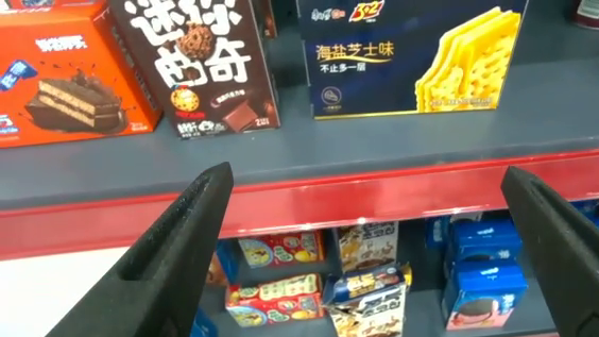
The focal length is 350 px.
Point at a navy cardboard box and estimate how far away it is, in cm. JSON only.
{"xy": [410, 53], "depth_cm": 26.7}
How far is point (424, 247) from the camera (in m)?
0.667
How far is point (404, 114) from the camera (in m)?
0.306
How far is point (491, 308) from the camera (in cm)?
52.9
